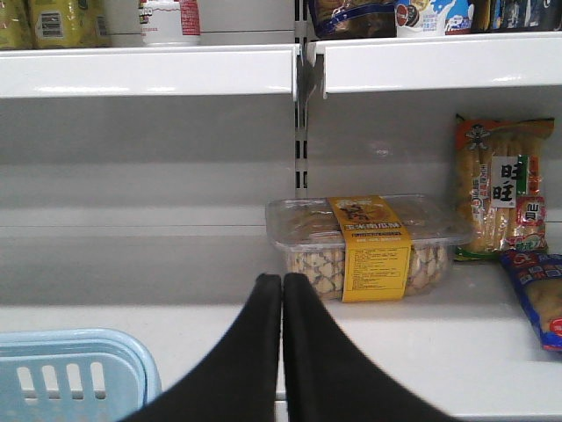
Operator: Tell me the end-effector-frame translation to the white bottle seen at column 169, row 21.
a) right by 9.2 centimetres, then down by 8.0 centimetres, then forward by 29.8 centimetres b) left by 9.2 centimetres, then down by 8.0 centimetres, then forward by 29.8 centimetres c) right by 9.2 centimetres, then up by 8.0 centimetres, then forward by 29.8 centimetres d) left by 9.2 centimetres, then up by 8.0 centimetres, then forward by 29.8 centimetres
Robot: d
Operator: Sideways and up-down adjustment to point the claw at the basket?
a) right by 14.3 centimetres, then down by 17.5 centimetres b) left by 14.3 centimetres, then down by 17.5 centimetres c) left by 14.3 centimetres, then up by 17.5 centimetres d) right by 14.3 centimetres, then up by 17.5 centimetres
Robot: b
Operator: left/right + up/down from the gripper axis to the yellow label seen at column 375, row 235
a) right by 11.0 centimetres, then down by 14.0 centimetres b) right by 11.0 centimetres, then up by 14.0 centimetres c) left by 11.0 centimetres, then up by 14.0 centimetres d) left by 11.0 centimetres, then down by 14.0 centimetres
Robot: a
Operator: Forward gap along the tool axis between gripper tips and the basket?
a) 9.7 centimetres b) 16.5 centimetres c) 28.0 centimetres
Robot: b
